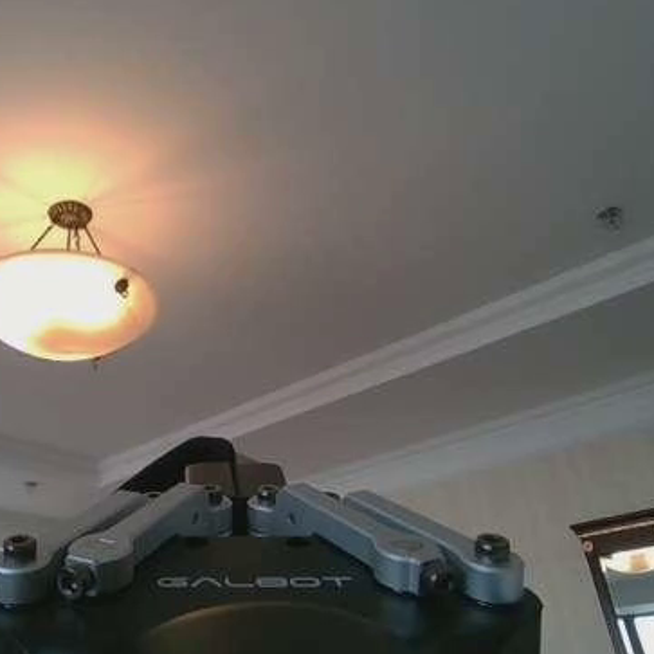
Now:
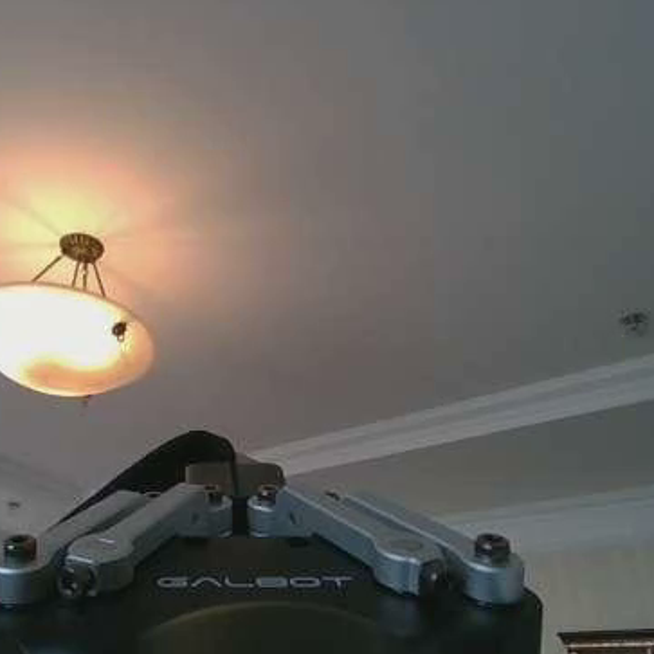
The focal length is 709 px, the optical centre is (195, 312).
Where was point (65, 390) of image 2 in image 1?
[75, 353]
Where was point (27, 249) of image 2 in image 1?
[17, 223]
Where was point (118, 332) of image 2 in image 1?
[120, 289]
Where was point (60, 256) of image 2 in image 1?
[51, 226]
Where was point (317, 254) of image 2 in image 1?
[301, 190]
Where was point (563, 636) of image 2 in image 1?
[575, 528]
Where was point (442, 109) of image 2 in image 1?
[406, 27]
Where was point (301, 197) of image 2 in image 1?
[280, 134]
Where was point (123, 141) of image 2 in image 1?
[100, 101]
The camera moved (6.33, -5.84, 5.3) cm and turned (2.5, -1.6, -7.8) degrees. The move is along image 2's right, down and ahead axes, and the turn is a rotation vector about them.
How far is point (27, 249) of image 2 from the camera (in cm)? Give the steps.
In image 1: (17, 223)
Lens distortion: small
Without the rotation = (17, 223) rotated by (-2.5, 1.6, 7.8) degrees = (50, 233)
Shift in x = 50 − 27 = 23 px
Pixels from centre = 50 − 195 = -145 px
Depth = (focal length × move right − pixels from centre × move ahead) ÷ shift = (709 × 6.33 − (-145) × 5.3) ÷ 23 = (4487.97 − (-768.5)) ÷ 23 = 5256.47 ÷ 23 = 228.5 cm
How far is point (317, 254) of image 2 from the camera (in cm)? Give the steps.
In image 1: (301, 190)
Lens distortion: small
Without the rotation = (301, 190) rotated by (-2.5, 1.6, 7.8) degrees = (334, 238)
Shift in x = 334 − 317 = 17 px
Pixels from centre = 334 − 195 = 139 px
Depth = (focal length × move right − pixels from centre × move ahead) ÷ shift = (709 × 6.33 − 139 × 5.3) ÷ 17 = (4487.97 − 736.7) ÷ 17 = 3751.27 ÷ 17 = 220.7 cm
